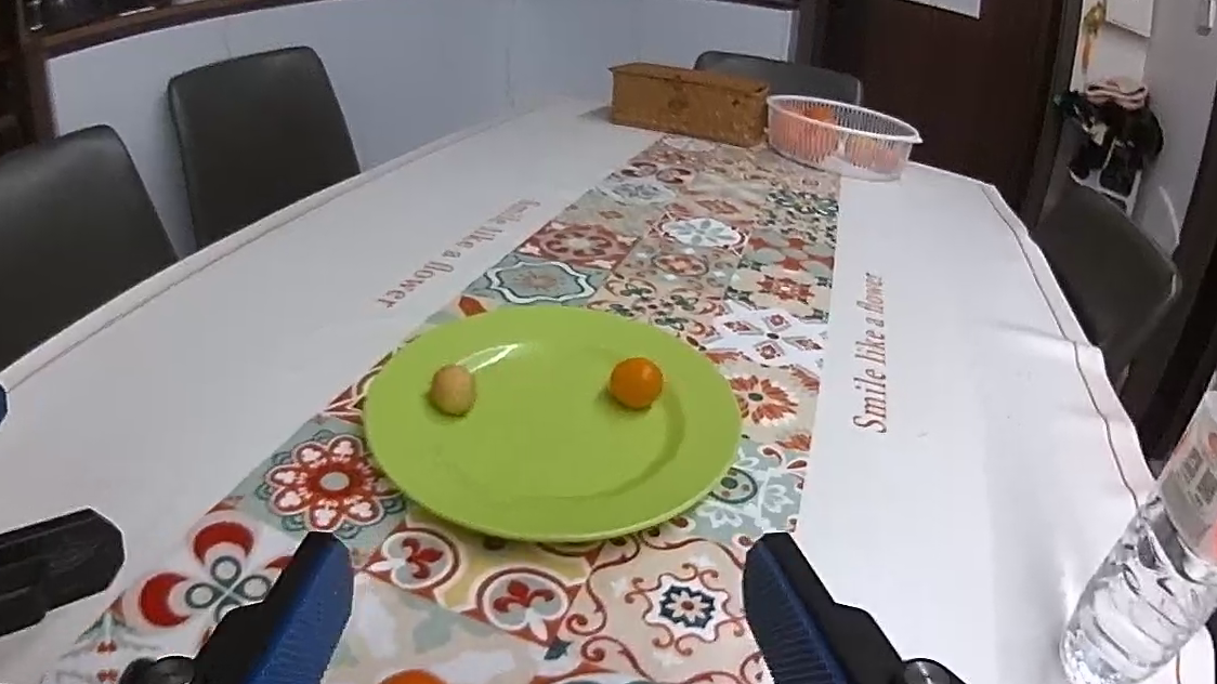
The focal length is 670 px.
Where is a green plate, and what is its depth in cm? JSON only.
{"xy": [538, 490], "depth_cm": 34.1}
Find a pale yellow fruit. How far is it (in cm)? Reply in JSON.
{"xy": [453, 391], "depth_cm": 38.5}
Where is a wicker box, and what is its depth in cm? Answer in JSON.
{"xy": [688, 103], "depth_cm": 100.2}
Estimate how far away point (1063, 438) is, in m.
0.39
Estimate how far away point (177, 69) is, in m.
0.95
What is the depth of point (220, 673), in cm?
7.6
